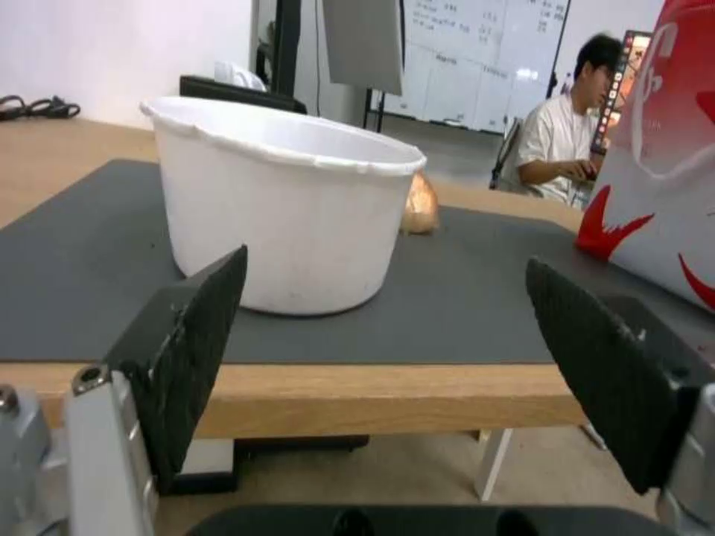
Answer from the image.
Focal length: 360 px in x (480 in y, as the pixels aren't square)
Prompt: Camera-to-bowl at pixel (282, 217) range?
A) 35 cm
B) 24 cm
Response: B) 24 cm

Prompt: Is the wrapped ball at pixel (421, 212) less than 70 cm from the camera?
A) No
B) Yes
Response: B) Yes

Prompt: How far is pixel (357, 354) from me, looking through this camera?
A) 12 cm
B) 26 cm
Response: B) 26 cm

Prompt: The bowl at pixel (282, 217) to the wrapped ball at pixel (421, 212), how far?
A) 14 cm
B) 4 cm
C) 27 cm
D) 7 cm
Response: C) 27 cm

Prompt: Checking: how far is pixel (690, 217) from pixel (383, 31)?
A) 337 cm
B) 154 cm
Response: B) 154 cm

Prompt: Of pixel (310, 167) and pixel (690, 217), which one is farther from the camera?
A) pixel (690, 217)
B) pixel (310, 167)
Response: A) pixel (690, 217)

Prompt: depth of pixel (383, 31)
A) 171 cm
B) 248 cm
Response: A) 171 cm

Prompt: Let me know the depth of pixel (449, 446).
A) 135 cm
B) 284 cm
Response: A) 135 cm

